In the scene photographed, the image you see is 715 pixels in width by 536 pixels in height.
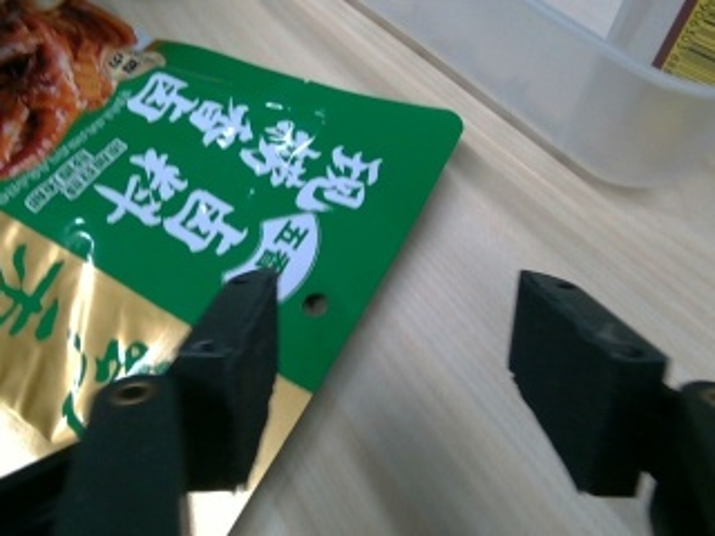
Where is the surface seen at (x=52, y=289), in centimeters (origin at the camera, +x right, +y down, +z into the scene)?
(-9.6, 0.7, 15.1)

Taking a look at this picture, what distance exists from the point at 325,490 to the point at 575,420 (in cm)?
7.3

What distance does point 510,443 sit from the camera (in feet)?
0.426

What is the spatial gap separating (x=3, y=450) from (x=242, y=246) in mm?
87

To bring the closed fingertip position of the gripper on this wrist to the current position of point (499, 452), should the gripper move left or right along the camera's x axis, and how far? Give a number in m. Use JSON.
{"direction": "right", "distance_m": 0.031}

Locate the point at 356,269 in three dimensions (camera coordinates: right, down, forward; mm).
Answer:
(0, 0, 152)

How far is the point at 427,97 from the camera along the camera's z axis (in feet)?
0.627

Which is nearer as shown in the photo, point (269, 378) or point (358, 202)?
point (269, 378)

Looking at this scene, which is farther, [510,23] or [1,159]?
[1,159]

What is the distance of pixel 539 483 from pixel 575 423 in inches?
2.26

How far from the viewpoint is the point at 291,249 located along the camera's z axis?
0.154 m

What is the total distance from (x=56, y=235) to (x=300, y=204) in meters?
0.082

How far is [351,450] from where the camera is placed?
131 mm

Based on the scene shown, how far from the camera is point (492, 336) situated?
0.144 m

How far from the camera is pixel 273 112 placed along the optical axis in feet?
0.598

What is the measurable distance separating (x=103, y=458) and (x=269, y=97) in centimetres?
16.1

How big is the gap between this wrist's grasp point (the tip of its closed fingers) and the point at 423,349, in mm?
37

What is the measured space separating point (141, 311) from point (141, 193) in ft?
0.143

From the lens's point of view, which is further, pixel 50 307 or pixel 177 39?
pixel 177 39

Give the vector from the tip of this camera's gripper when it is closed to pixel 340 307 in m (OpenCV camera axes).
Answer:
(-0.012, 0.005, 0.034)

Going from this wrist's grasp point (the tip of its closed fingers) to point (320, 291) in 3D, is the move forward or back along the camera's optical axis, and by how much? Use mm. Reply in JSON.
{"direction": "forward", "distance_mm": 36}

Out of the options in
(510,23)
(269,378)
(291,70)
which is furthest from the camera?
(291,70)

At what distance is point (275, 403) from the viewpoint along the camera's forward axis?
0.442 feet

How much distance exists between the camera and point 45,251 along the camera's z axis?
15.6 cm

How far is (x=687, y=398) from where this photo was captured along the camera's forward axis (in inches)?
2.56

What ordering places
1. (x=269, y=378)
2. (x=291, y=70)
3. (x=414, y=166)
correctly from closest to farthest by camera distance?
(x=269, y=378)
(x=414, y=166)
(x=291, y=70)

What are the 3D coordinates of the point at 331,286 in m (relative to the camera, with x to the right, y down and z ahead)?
(-0.008, 0.006, 0.149)
